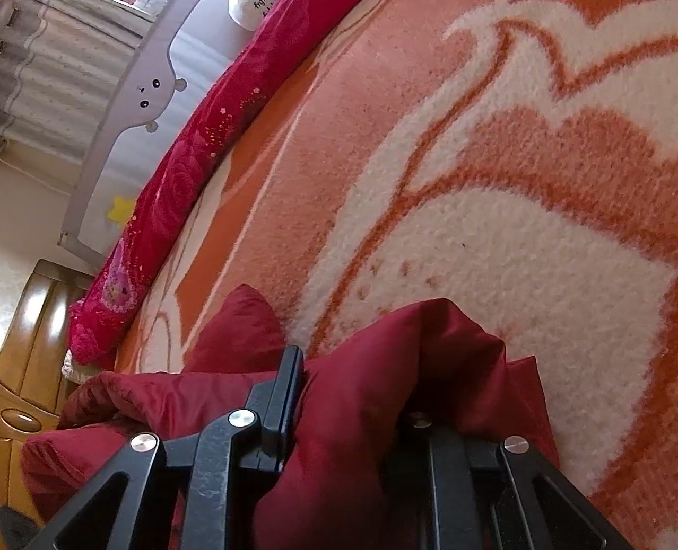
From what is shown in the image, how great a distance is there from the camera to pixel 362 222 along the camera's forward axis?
8.84 inches

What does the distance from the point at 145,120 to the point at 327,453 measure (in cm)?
139.1

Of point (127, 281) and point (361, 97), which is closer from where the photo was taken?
point (361, 97)

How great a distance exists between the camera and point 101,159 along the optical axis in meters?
1.062

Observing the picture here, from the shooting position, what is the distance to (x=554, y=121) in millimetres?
135

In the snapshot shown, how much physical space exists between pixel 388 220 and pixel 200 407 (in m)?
0.155

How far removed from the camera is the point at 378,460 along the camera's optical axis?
0.073 m

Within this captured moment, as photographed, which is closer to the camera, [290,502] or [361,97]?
[290,502]

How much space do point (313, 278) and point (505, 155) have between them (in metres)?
0.159

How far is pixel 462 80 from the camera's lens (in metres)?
0.196

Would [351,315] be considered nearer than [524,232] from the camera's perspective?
No

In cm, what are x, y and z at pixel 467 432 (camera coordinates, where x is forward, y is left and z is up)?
(8.0, -3.7, -4.5)

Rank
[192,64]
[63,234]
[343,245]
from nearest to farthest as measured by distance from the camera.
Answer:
[343,245] < [192,64] < [63,234]

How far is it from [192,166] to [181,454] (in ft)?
2.317

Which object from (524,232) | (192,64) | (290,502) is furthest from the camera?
(192,64)

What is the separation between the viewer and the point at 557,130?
5.21 inches

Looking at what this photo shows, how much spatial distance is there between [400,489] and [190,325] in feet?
1.397

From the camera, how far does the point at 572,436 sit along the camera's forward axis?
0.089 metres

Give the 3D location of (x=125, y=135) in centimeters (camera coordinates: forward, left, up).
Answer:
(103.7, 87.0, 57.1)

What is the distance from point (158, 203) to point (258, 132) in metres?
0.351

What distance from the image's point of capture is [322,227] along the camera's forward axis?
0.259m

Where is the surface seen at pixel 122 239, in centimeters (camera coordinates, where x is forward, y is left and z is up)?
(81.0, 63.9, 10.5)

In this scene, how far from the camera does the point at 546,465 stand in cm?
5.7
